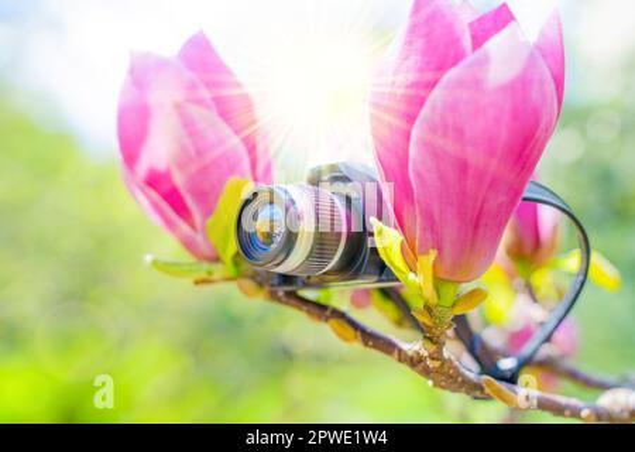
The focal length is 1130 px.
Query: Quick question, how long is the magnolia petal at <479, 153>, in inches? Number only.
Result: 3
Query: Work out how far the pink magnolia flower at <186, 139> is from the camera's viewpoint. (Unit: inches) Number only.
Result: 16
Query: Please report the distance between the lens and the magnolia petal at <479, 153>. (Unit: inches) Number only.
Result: 13
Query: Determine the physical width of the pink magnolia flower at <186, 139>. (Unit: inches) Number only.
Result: 2
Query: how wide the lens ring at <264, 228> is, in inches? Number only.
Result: 1
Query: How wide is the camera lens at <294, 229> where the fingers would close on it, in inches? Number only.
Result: 1
